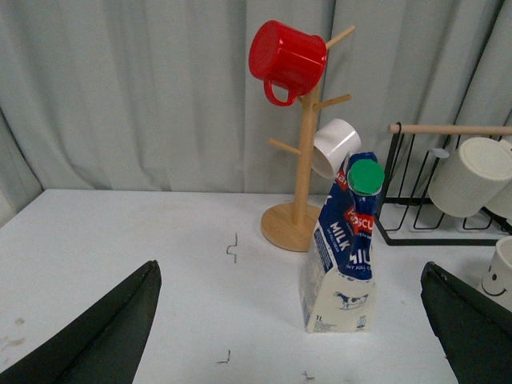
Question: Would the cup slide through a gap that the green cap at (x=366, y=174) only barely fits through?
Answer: No

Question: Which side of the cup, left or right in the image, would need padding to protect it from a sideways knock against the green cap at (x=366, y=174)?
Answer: Right

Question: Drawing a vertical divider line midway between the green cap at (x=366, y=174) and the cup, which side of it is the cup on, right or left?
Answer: Left

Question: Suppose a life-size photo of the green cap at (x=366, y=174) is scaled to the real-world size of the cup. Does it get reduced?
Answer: No

